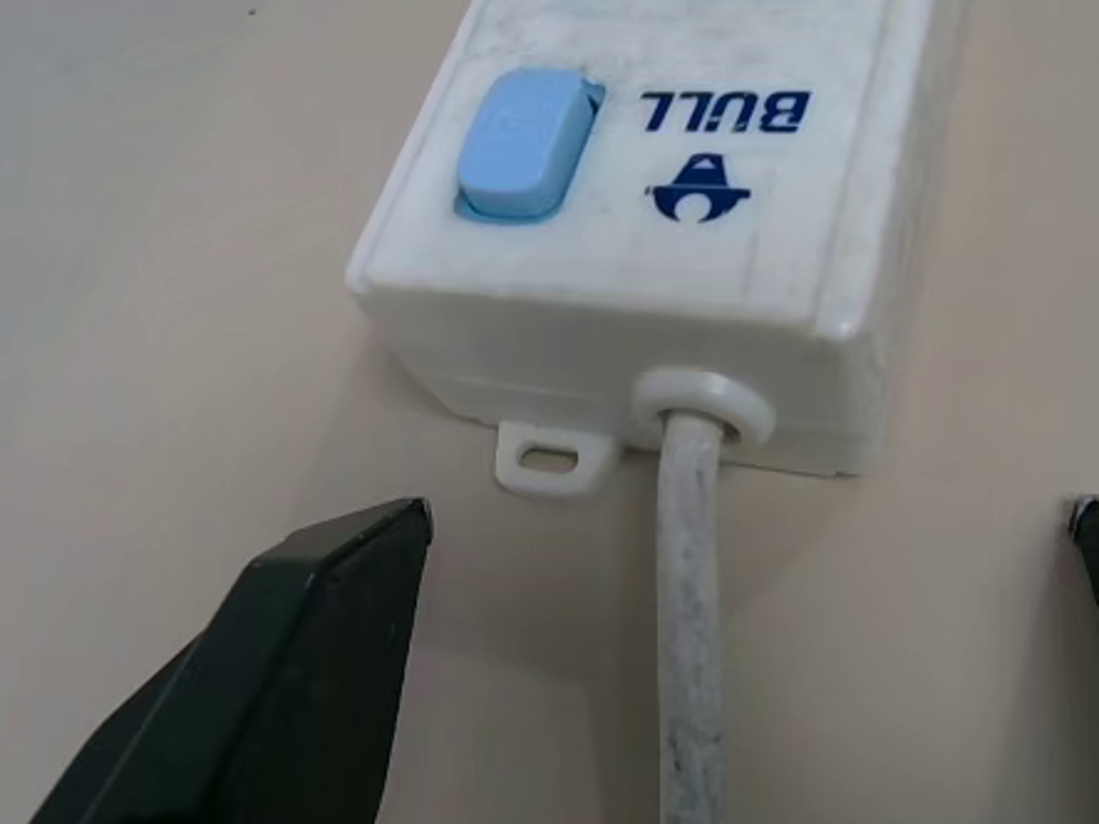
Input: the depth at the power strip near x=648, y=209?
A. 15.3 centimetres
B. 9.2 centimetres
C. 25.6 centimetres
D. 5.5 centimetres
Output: B. 9.2 centimetres
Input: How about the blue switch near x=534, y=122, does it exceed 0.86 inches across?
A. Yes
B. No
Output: B. No
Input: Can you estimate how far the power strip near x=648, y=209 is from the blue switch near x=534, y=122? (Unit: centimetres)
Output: 1.5 centimetres
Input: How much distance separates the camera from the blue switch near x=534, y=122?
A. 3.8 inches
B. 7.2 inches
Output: A. 3.8 inches
